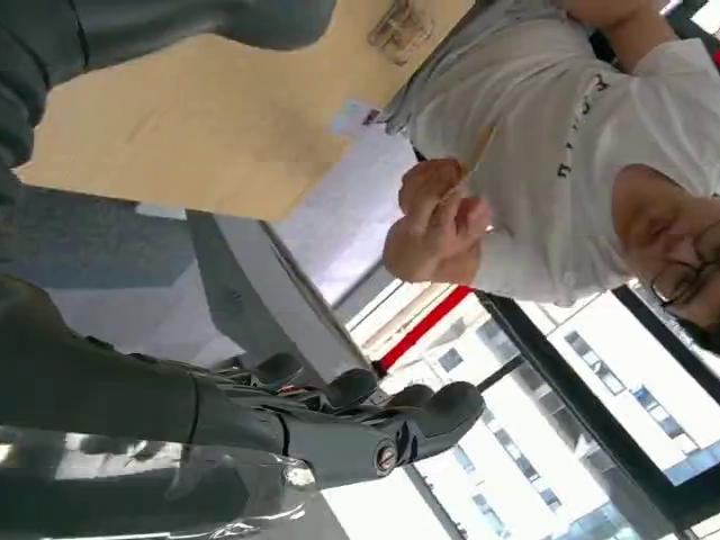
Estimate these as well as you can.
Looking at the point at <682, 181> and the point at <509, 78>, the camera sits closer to the point at <682, 181>.
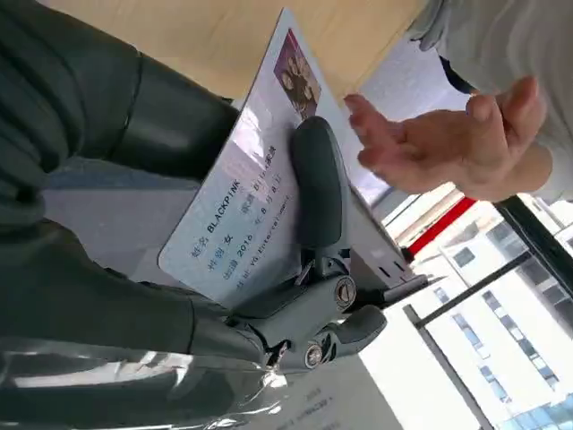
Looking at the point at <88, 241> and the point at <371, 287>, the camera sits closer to the point at <371, 287>.
